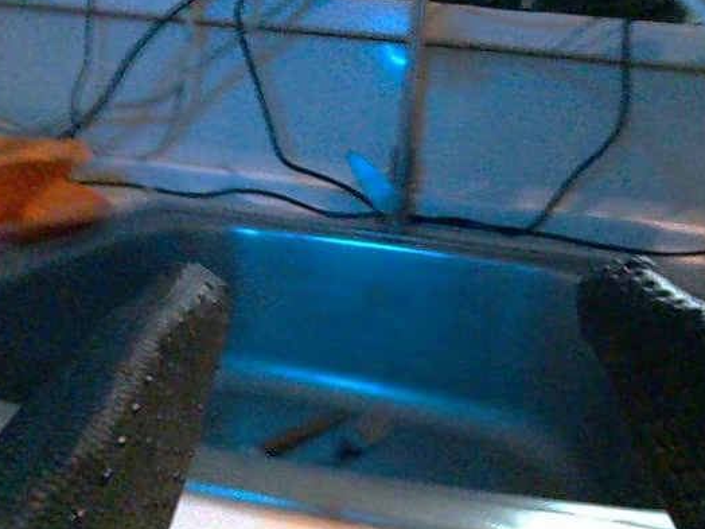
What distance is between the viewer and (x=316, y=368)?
0.601 meters

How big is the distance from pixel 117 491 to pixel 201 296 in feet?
0.108

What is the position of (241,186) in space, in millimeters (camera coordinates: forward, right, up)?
(652, -133, 95)

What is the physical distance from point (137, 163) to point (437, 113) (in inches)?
14.53

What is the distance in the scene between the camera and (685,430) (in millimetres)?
73

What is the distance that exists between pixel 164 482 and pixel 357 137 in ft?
1.863

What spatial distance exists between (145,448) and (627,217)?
2.024ft

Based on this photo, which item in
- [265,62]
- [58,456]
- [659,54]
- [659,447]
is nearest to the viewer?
[58,456]

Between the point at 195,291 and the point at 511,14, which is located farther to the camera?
the point at 511,14

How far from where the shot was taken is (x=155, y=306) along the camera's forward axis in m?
0.081

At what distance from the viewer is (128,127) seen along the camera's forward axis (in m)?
0.663

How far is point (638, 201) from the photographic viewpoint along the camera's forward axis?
1.889ft

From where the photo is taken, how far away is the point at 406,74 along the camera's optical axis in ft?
1.766

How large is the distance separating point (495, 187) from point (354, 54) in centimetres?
21.8

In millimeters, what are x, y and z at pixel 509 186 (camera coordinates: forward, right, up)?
(608, 180, 90)

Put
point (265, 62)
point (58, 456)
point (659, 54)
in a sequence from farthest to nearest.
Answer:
point (265, 62) > point (659, 54) > point (58, 456)

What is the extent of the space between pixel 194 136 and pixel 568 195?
44.4 cm

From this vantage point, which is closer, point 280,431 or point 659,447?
point 659,447

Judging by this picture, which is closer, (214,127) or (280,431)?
(280,431)

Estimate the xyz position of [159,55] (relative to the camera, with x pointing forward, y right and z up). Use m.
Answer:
(0.623, -0.224, 0.243)

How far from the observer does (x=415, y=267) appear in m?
0.555

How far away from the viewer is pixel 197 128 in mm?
649

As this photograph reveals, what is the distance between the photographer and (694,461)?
0.071 m
